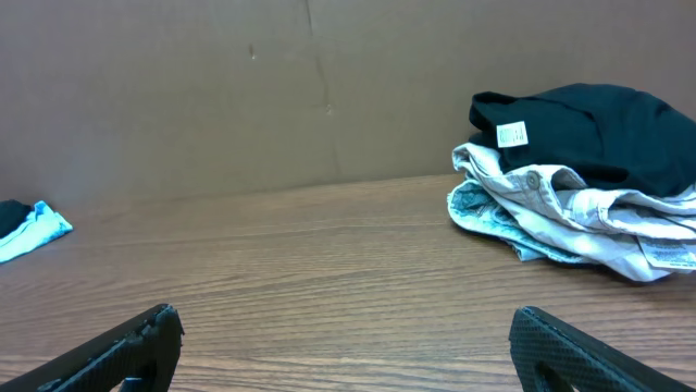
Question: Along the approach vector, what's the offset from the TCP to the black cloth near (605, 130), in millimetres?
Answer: 320

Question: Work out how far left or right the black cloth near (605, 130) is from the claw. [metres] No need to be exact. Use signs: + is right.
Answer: 0.29

